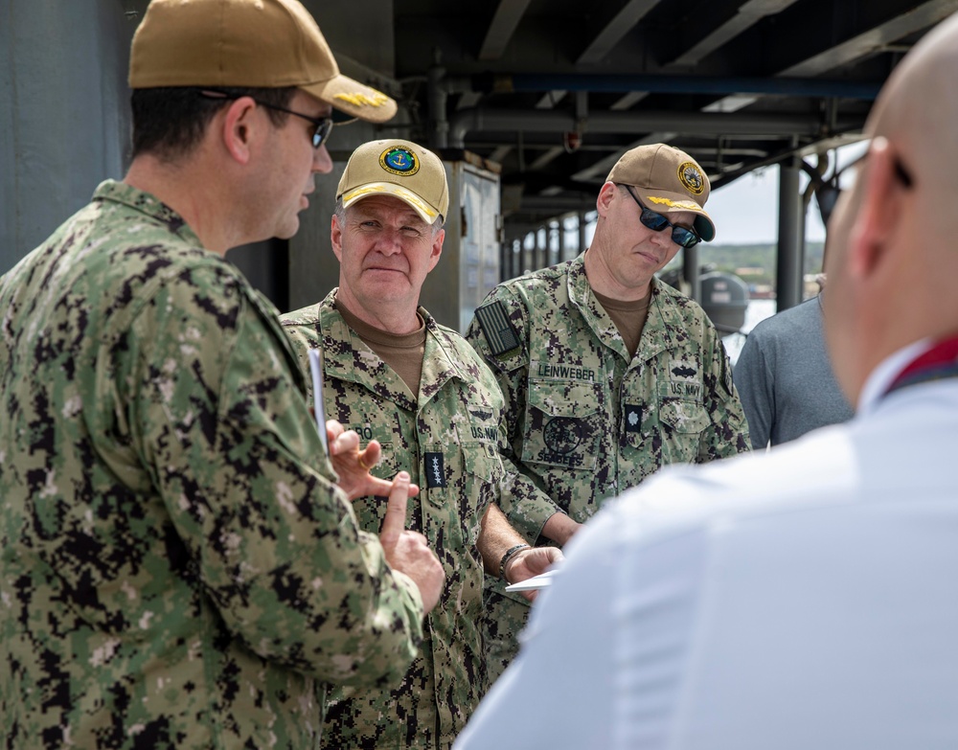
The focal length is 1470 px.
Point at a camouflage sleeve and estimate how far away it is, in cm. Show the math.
Pixel: (259, 489)
Edges: (158, 294), (362, 682)
Span in pixels = √((362 − 158)² + (682 − 294)²) = 438 px
Physical span ≈ 44.8 cm
Depth = focal length × physical span ÷ span in pixels = 1470 × 44.8 ÷ 438 = 150.4 cm
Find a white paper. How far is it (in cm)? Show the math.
Pixel: (318, 396)
Edges: (313, 349), (327, 455)
Span in pixels = √((327 − 313)² + (455 − 349)²) = 107 px
Physical span ≈ 11.9 cm
Depth = focal length × physical span ÷ span in pixels = 1470 × 11.9 ÷ 107 = 163.5 cm
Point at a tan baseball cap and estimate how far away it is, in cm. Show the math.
Pixel: (397, 176)
Edges: (346, 166), (448, 188)
Span in pixels = √((448 − 346)² + (188 − 166)²) = 104 px
Physical span ≈ 16.5 cm
Depth = focal length × physical span ÷ span in pixels = 1470 × 16.5 ÷ 104 = 233.2 cm
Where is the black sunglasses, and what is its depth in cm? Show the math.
Pixel: (316, 121)
Edges: (200, 91), (330, 131)
Span in pixels = √((330 − 200)² + (131 − 91)²) = 136 px
Physical span ≈ 15.3 cm
Depth = focal length × physical span ÷ span in pixels = 1470 × 15.3 ÷ 136 = 165.4 cm
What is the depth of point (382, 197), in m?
2.302
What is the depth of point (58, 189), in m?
2.591
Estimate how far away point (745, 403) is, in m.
2.748
